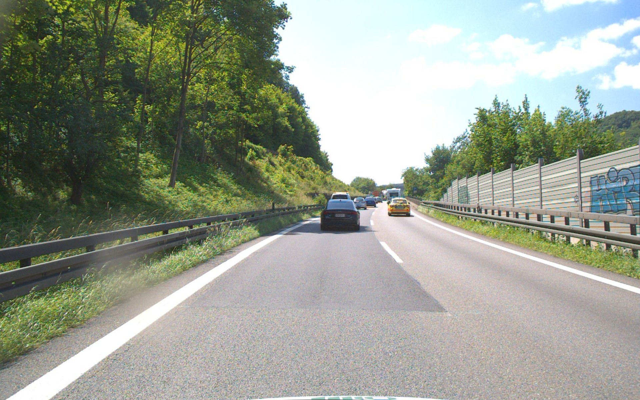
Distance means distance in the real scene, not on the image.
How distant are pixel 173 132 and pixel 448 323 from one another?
124ft

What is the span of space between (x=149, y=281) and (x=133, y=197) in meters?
20.4

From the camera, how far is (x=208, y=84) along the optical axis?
138ft

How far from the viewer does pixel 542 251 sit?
16.8 metres

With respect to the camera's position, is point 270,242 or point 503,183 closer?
point 270,242

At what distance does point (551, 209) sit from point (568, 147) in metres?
9.39

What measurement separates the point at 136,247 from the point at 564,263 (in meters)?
10.3

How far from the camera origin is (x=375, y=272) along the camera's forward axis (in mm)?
11335

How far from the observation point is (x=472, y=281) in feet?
33.9

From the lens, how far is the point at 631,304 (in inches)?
329

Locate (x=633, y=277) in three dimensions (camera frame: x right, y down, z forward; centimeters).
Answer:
(663, 164, 1156)

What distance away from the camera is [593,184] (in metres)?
18.3

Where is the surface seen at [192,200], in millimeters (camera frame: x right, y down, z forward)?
(-8061, 232, 32711)

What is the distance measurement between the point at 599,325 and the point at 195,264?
809cm

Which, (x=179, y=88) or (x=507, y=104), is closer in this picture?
(x=507, y=104)

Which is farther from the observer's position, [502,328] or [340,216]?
[340,216]

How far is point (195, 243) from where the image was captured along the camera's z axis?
47.3ft

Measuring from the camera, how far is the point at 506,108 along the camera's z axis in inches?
1431

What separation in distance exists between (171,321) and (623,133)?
25.8 m

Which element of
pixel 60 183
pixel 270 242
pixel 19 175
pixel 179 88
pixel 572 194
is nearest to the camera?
pixel 270 242

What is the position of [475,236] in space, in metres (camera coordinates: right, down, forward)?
(6.32, 1.61, 22.67)

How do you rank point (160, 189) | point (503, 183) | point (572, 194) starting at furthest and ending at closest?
point (160, 189) → point (503, 183) → point (572, 194)

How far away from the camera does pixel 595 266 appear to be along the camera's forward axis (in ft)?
43.3
